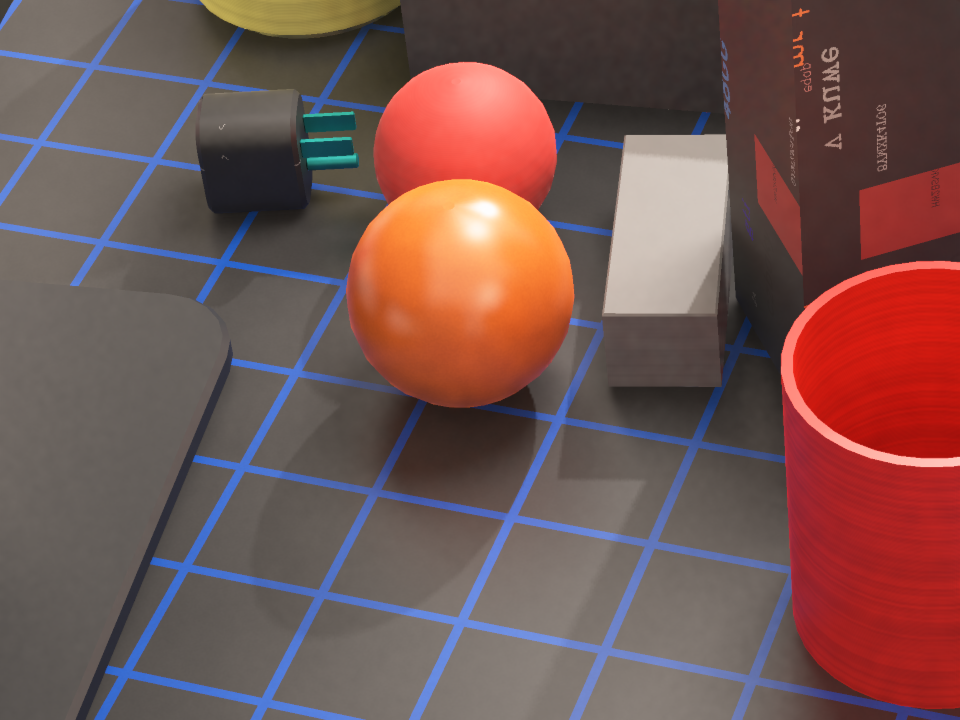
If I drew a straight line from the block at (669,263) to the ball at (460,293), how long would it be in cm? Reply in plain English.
The distance of the block at (669,263) from the ball at (460,293) is about 7.4 cm.
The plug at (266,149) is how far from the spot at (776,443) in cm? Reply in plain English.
The distance from the spot at (776,443) to the plug at (266,149) is 19.3 cm.
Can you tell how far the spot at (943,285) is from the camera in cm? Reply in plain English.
The camera sees the spot at (943,285) at a depth of 90.2 cm.
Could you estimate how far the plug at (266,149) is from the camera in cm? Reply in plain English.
In this image, the depth of the plug at (266,149) is roughly 106.1 cm.
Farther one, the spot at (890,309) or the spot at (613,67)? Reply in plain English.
From the camera's viewpoint, the farther of the spot at (890,309) and the spot at (613,67) is the spot at (613,67).
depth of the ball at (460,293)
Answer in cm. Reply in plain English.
The depth of the ball at (460,293) is 96.2 cm.
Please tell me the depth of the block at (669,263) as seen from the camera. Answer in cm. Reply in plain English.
The camera is separated from the block at (669,263) by 100.3 cm.
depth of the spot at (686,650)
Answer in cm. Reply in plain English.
The camera is separated from the spot at (686,650) by 92.8 cm.
